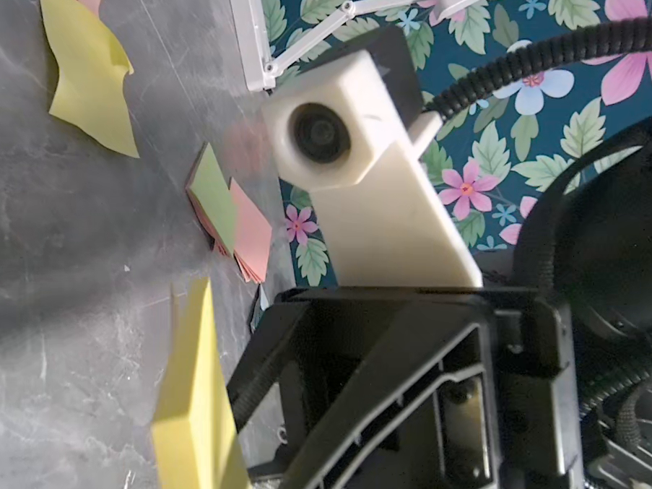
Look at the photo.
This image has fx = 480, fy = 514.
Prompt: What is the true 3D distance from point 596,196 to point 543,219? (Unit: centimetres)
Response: 2 centimetres

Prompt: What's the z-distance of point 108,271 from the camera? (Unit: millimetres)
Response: 252 millimetres

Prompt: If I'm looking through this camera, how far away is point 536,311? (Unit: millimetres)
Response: 157 millimetres

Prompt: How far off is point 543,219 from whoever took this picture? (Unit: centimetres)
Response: 21 centimetres

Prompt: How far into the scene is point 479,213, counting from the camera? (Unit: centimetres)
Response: 76 centimetres

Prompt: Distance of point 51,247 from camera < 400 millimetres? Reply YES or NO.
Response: YES

